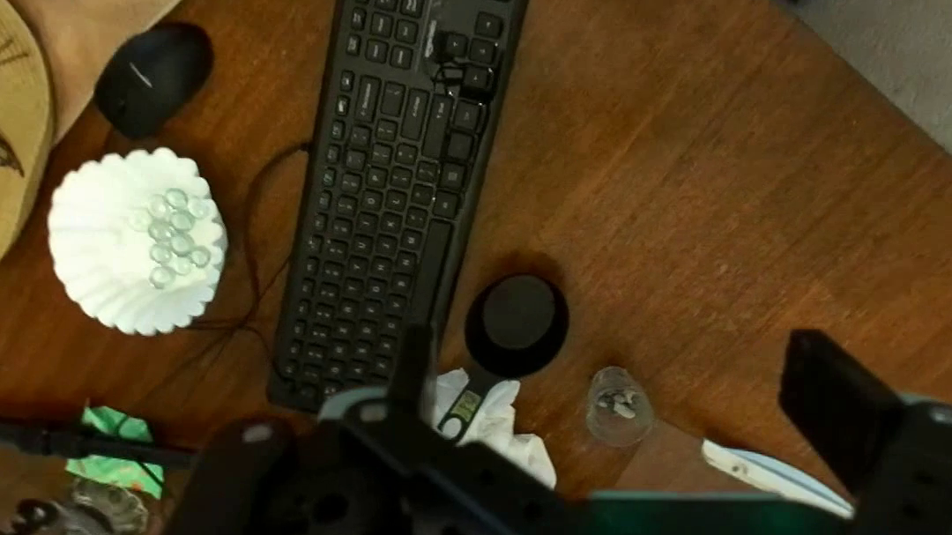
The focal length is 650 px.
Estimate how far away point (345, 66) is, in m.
0.487
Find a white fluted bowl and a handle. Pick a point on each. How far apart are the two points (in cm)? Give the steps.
White fluted bowl: at (114, 244), depth ≈ 55.2 cm
Handle: at (465, 408), depth ≈ 53.4 cm
Offset across the image ≈ 33.0 cm
Depth offset = 55.2 - 53.4 = 1.8 cm
Total distance = √(offset across the image² + depth offset²) = √(33.0² + 1.8²) = 33.0 cm
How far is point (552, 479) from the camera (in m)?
0.569
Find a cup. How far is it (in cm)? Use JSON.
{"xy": [620, 407], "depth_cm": 52.3}
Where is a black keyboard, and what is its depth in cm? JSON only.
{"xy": [391, 174], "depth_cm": 50.8}
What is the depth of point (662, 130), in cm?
49.9
